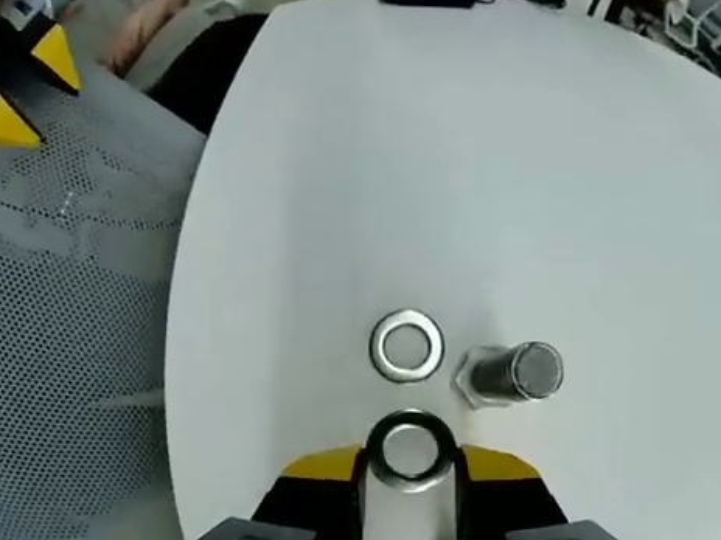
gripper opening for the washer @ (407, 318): 3.6 centimetres.
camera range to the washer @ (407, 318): 16.3 centimetres.
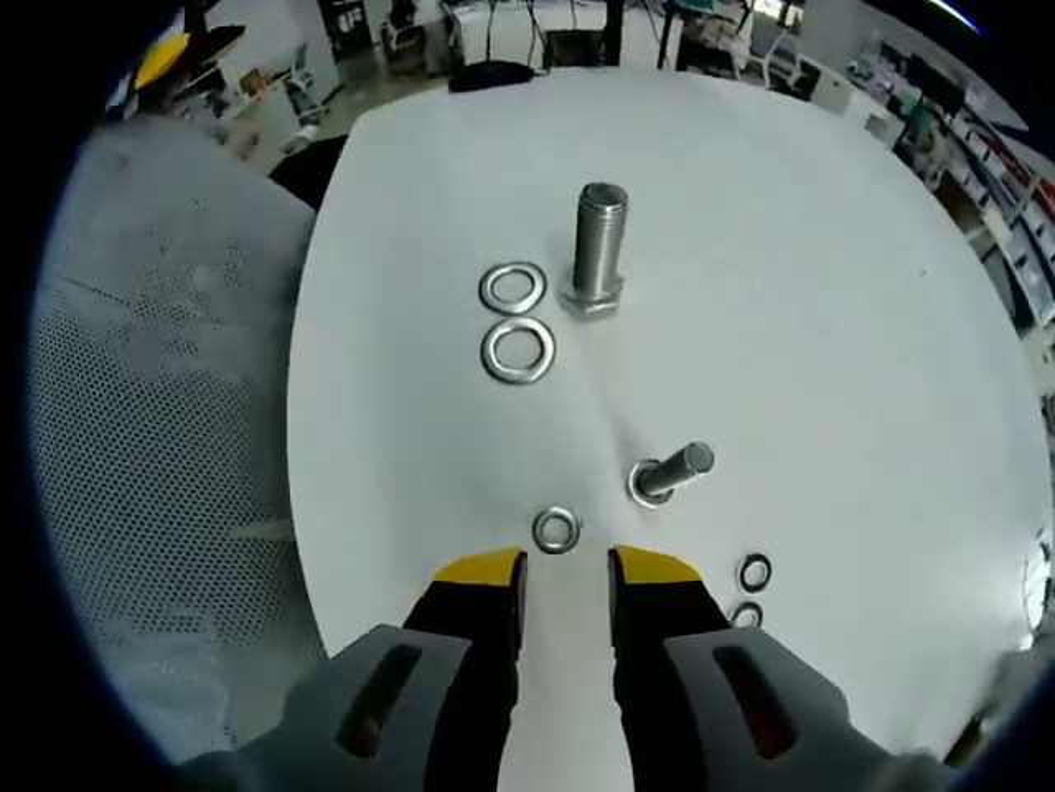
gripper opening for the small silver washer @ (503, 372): 3.4 centimetres.
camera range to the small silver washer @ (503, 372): 15.8 centimetres.
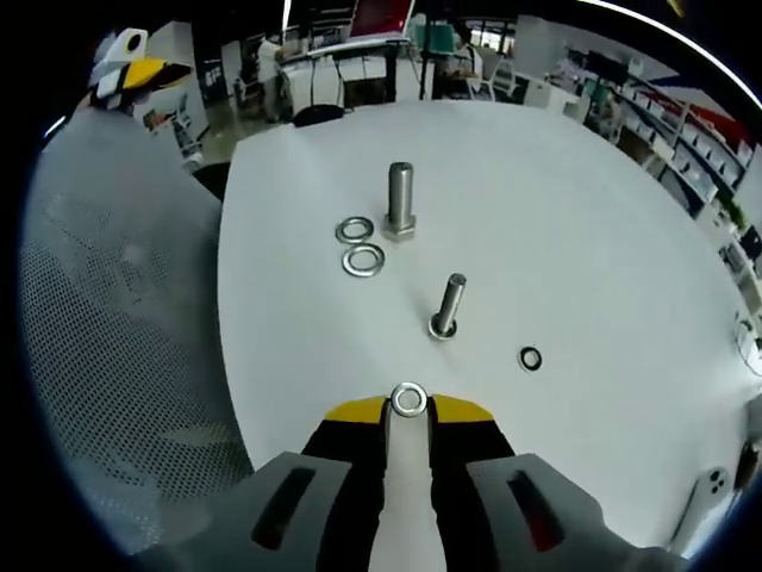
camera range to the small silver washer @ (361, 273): 19.7 centimetres.
